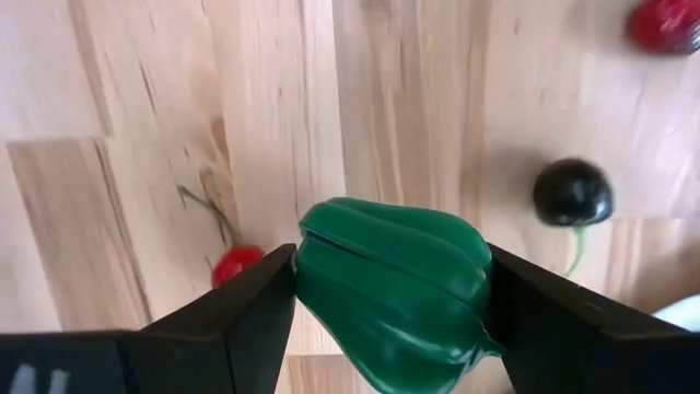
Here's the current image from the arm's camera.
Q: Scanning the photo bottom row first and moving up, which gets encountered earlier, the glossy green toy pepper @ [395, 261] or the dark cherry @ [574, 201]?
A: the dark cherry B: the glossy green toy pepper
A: B
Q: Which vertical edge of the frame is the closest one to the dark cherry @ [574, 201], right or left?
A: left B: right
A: B
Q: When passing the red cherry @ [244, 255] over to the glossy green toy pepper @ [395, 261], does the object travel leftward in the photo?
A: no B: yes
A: A
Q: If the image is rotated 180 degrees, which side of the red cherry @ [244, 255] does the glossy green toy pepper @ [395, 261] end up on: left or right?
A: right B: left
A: B
